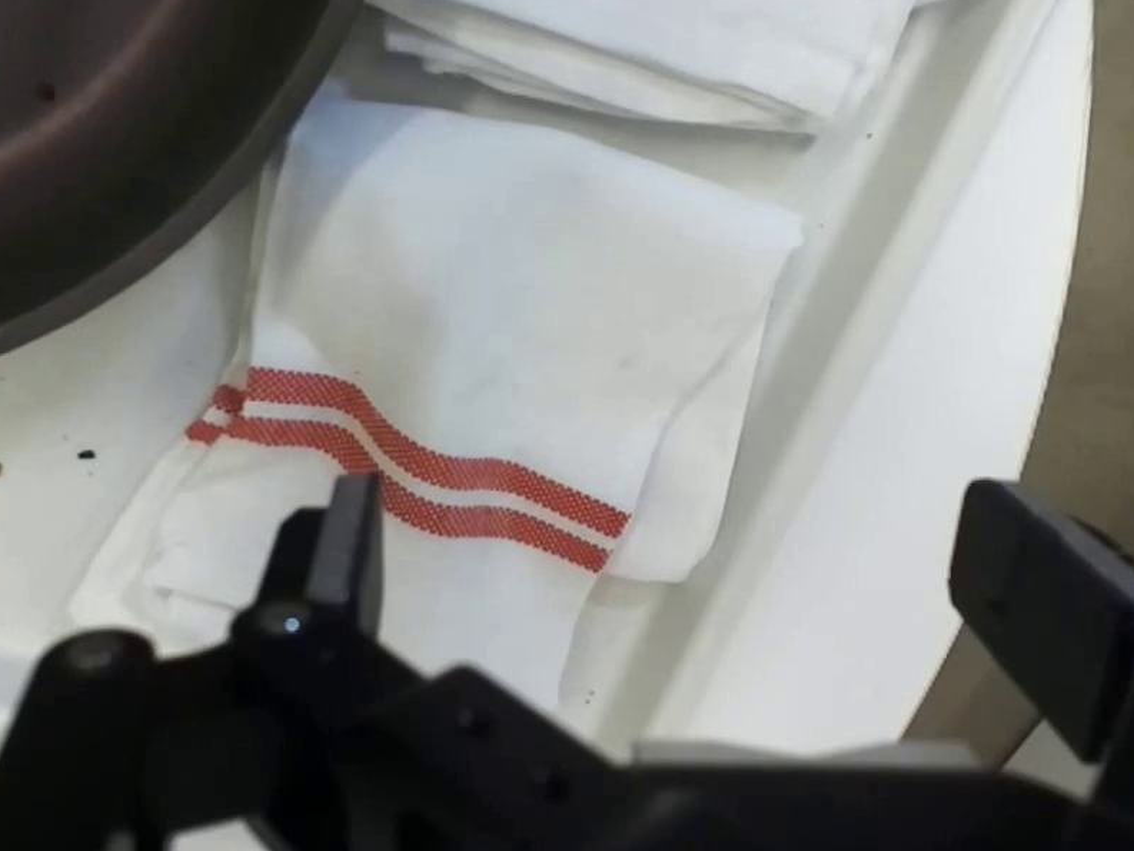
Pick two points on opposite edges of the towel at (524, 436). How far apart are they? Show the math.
Physical size: about 15.5 cm
Opposite edges: (240, 354), (724, 495)
Size in the image = sqrt((724 - 240)^2 + (495 - 354)^2) = 504 px
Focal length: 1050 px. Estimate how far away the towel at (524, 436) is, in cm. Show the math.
Depth = focal length * physical size / size in the image = 1050 * 15.5 / 504 = 32.3 cm
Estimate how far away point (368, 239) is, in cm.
28.6
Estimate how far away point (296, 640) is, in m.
0.111
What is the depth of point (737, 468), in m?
0.335
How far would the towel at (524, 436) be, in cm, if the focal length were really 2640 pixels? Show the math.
Depth = focal length * physical size / size in the image = 2640 * 15.5 / 504 = 81.2 cm
